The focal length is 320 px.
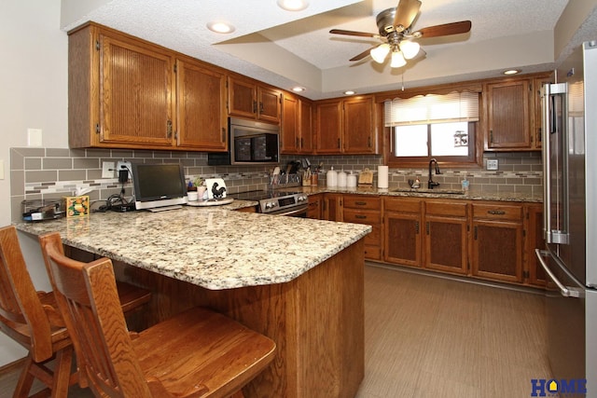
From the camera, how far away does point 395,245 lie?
365 centimetres

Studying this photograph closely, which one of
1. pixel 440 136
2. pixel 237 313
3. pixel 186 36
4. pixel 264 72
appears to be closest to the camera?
pixel 237 313

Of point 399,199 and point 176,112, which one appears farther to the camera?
point 399,199

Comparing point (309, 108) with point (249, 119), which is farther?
point (309, 108)

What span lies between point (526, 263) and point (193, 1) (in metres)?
3.44

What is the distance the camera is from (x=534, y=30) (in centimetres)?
287

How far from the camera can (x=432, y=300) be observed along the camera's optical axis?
2.89 meters

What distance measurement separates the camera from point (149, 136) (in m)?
2.40

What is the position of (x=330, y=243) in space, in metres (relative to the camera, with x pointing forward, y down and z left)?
(1.32, 0.18, -0.13)

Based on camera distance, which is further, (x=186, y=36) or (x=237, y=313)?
(x=186, y=36)

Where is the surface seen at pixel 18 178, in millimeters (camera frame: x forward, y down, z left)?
(1998, -128, 1742)

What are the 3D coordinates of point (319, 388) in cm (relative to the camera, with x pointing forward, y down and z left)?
(130, 76, -8)

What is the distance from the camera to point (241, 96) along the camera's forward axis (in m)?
3.23

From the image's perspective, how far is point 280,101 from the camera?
3.82 m

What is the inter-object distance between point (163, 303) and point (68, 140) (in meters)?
1.44

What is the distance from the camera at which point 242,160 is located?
10.7 feet

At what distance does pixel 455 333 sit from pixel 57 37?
342 centimetres

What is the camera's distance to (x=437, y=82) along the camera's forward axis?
3.56 meters

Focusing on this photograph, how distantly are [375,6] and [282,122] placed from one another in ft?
5.54

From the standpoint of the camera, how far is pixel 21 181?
201 centimetres

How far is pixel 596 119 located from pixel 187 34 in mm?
2353

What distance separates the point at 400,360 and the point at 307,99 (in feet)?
11.1

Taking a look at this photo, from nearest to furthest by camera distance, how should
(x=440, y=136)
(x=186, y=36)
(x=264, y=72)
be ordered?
(x=186, y=36) < (x=264, y=72) < (x=440, y=136)
